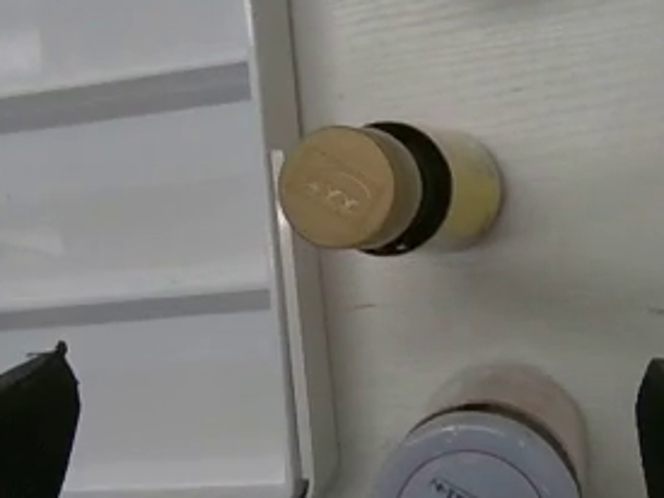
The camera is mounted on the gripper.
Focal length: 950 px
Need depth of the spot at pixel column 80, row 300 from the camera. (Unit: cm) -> 39 centimetres
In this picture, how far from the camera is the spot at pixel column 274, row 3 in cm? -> 35 centimetres
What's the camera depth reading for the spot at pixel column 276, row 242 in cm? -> 33 centimetres
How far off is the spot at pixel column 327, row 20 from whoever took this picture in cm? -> 37 centimetres
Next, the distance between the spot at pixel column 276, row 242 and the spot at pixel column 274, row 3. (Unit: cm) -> 9 centimetres
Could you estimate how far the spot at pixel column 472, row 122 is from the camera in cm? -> 35 centimetres
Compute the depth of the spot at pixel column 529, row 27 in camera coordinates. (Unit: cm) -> 34 centimetres
